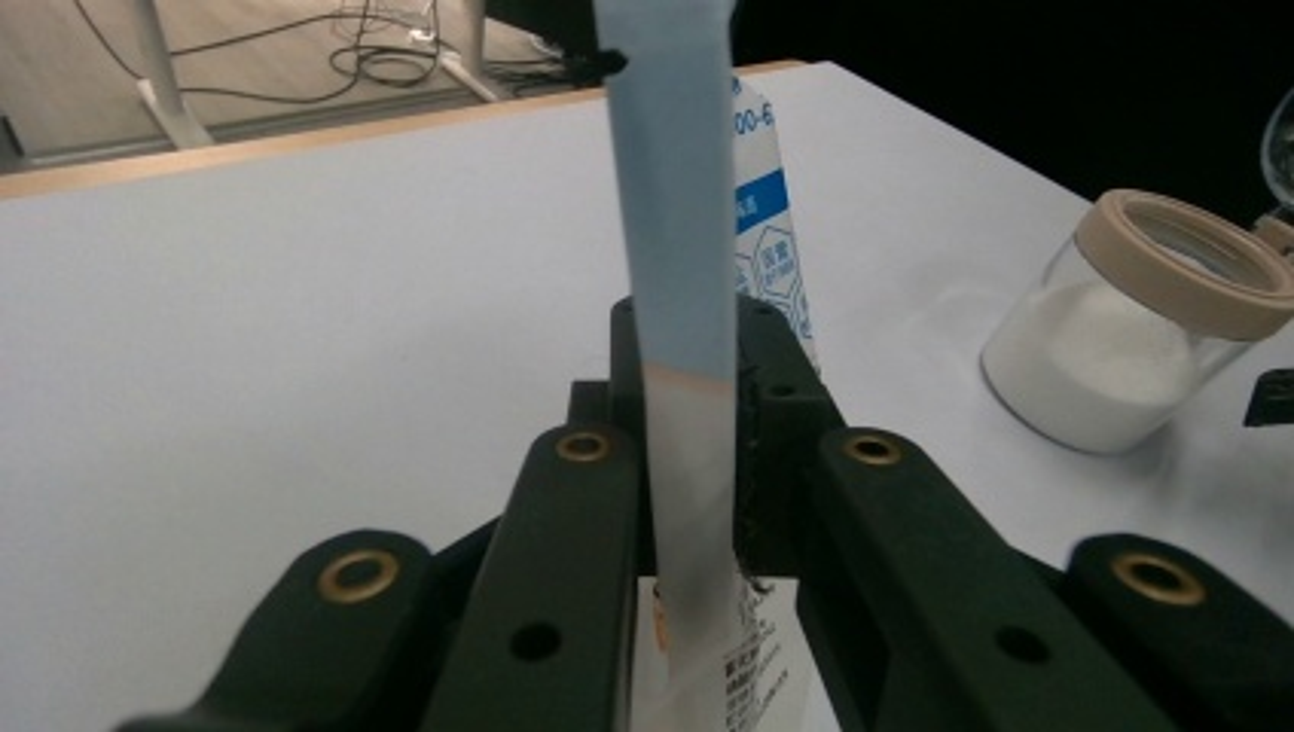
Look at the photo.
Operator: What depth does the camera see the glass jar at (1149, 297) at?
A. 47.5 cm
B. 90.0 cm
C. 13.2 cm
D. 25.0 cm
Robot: D
